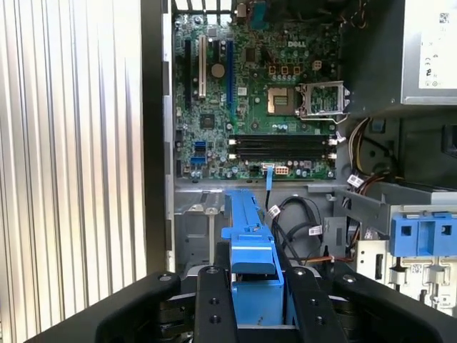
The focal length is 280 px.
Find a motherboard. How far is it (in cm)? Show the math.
Location: (243, 69)
Edges: (256, 16), (256, 178)
Apparent span = 178 - 16 = 162 px
True span ≈ 23.0 cm
Depth = focal length · true span / apparent span = 280 · 23.0 / 162 = 39.8 cm
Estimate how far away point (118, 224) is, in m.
0.449
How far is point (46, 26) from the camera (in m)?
0.423
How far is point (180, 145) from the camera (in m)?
0.417
